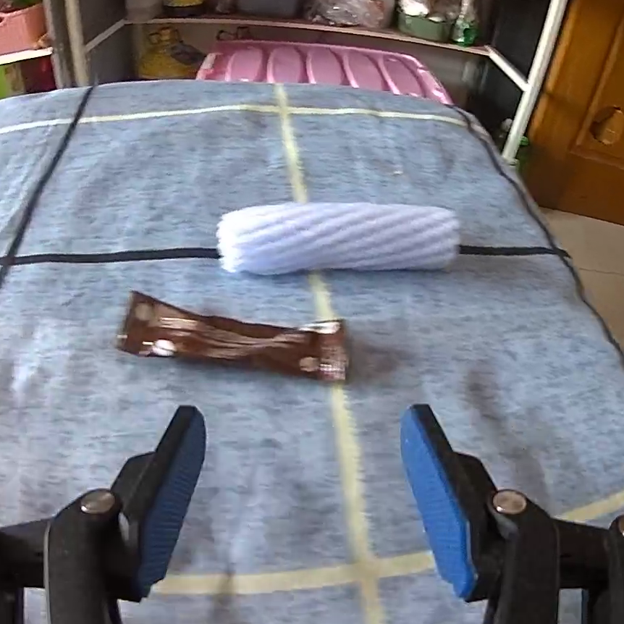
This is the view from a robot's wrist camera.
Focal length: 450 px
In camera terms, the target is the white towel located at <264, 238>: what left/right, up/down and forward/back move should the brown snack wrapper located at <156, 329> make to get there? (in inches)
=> 1.7 inches right; 1.5 inches up; 0.8 inches forward.
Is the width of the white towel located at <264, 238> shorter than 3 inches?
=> Yes.
